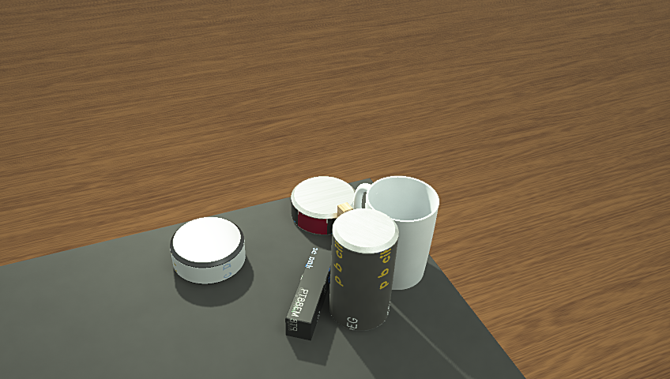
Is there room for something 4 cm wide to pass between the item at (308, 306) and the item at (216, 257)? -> Yes.
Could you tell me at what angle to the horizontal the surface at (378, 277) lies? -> 90°.
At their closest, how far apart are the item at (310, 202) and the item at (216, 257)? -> 8 cm.
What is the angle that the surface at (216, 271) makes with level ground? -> 90°.
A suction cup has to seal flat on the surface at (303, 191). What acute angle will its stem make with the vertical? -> 0°.
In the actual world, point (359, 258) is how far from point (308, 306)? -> 10 cm.
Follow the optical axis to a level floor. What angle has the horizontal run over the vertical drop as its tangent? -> 52°.
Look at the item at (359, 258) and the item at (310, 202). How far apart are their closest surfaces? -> 9 cm.
